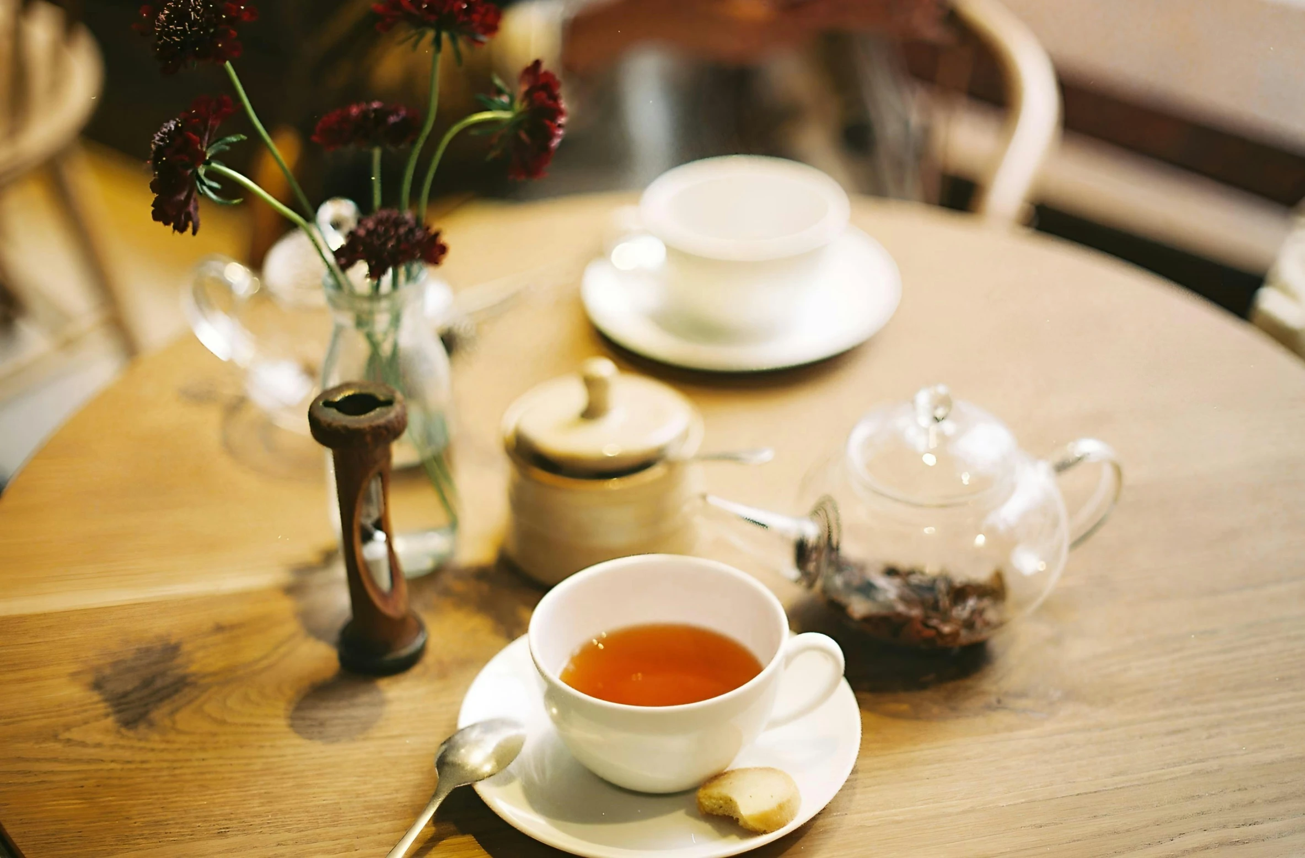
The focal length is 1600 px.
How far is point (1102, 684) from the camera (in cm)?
66.5
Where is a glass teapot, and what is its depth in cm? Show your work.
Location: (939, 522)
Opposite edges: (712, 502), (1115, 498)
Size in pixels = √((1115 − 712)² + (502 − 498)²) = 403 px
True size ≈ 16.9 cm
Depth = focal length × true size / size in pixels = 1600 × 16.9 / 403 = 67.1 cm
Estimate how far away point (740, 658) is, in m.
0.628
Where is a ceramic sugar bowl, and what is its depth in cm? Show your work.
Location: (599, 472)
Opposite edges: (524, 568), (664, 386)
Size in pixels = √((664 − 524)² + (568 − 386)²) = 230 px
True size ≈ 10.0 cm
Depth = focal length × true size / size in pixels = 1600 × 10.0 / 230 = 69.6 cm
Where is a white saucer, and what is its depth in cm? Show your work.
Location: (642, 816)
Opposite edges: (482, 781), (846, 777)
Size in pixels = √((846 − 482)² + (781 − 777)²) = 364 px
True size ≈ 13.8 cm
Depth = focal length × true size / size in pixels = 1600 × 13.8 / 364 = 60.7 cm
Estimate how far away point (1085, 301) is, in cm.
92.8
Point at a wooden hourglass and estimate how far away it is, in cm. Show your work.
Location: (368, 525)
Opposite edges: (353, 382), (384, 674)
Size in pixels = √((384 − 353)² + (674 − 382)²) = 294 px
True size ≈ 12.0 cm
Depth = focal length × true size / size in pixels = 1600 × 12.0 / 294 = 65.3 cm
